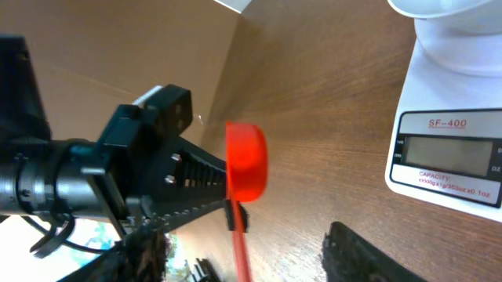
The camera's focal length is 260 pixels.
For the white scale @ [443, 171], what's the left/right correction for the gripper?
right: 12.7 cm
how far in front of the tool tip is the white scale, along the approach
7.1 cm
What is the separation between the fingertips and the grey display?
14.9 cm
